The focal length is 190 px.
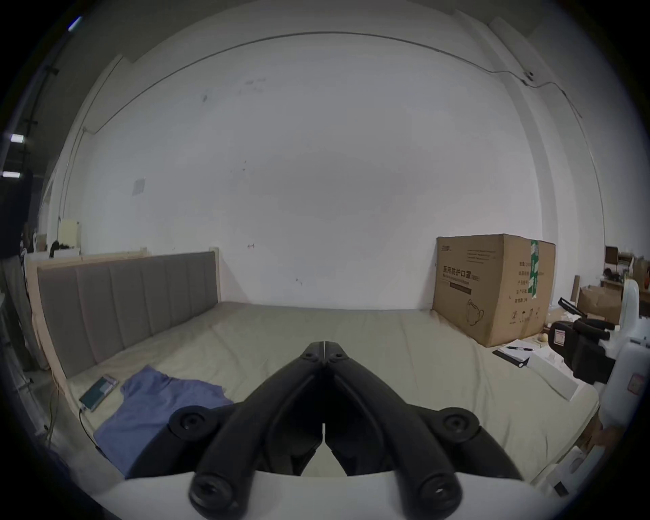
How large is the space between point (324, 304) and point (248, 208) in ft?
2.662

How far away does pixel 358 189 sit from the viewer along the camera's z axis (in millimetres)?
1162

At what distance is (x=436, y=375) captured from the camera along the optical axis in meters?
0.482

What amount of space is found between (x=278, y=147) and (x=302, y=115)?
1.026 ft

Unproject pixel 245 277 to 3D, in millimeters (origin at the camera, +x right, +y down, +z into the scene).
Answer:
(-539, 110, 1231)

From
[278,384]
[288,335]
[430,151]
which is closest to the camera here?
[278,384]

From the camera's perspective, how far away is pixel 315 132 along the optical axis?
1138 mm

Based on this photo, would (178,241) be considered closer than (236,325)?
No

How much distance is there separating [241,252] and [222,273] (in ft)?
0.719

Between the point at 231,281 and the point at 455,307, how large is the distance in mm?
1434

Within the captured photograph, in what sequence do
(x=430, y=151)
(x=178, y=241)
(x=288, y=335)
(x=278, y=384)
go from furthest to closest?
1. (x=178, y=241)
2. (x=430, y=151)
3. (x=288, y=335)
4. (x=278, y=384)

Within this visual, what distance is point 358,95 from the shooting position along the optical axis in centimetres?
109.4

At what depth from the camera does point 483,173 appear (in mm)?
1075

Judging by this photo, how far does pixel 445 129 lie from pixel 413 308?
1.384 m

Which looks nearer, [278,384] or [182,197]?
[278,384]

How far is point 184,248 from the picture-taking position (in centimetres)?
123.0

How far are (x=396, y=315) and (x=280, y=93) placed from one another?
1.828m

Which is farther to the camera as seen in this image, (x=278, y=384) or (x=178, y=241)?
(x=178, y=241)

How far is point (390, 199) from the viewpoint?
45.53 inches

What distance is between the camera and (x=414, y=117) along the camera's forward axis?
1.082 m

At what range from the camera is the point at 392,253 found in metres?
1.184

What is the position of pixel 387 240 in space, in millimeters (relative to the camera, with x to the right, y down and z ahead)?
(391, -131, 1179)

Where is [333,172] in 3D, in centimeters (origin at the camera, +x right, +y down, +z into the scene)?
(5.4, -57.1, 115.8)
